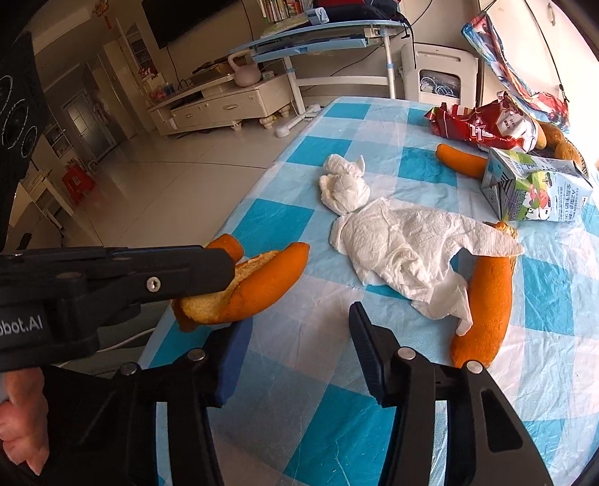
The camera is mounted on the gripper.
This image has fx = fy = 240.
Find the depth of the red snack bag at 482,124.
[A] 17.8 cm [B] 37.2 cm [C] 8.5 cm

A

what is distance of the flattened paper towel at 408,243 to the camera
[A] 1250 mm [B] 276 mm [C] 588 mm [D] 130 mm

D

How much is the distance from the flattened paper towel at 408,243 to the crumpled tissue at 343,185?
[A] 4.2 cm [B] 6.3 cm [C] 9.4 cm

B

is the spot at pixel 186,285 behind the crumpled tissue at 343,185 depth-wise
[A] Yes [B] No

B

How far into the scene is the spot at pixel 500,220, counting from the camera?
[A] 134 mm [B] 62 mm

A

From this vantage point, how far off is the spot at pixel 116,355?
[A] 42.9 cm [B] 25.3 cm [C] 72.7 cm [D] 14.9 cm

B

